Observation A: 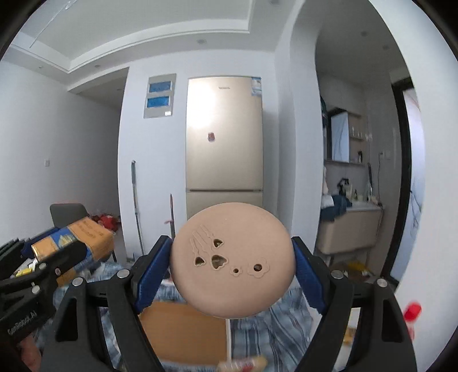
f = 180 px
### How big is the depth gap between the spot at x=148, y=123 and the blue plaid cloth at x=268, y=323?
1260 mm.

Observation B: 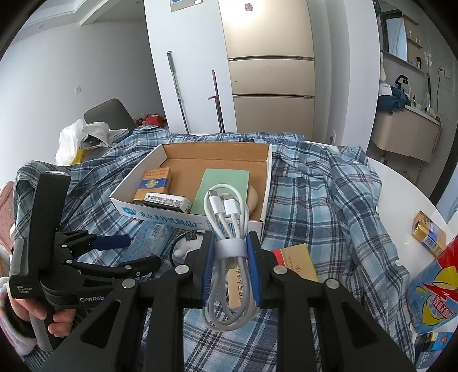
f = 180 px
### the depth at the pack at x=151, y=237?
197 mm.

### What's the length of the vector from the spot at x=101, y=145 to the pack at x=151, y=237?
432 mm.

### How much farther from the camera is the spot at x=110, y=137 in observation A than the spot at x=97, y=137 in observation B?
2468 mm.

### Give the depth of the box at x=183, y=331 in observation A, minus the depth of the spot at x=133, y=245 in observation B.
125 mm.

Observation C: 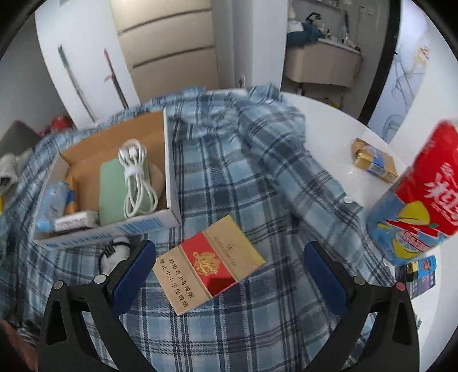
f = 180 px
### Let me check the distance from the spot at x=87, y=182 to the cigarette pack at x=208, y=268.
241 mm.

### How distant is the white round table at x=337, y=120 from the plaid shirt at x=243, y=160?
240 mm.

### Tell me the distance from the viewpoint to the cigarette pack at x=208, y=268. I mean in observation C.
134 mm.

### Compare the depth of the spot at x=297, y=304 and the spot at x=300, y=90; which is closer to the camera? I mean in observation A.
The spot at x=297, y=304.

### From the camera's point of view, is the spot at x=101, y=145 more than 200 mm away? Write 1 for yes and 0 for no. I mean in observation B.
1

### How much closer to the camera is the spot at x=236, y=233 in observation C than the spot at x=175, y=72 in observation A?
1364 mm.

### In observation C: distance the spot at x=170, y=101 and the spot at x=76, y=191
253 mm.

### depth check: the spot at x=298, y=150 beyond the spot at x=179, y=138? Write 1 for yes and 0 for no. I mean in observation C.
0

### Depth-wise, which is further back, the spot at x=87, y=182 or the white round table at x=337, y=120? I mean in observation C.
The white round table at x=337, y=120.

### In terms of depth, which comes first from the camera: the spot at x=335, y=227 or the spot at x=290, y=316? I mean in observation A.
The spot at x=290, y=316.

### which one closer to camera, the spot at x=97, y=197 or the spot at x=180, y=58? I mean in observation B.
The spot at x=97, y=197.

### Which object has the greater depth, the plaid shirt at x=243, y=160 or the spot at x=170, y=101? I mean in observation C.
The spot at x=170, y=101.

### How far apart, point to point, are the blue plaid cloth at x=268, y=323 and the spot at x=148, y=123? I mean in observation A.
1861 mm.

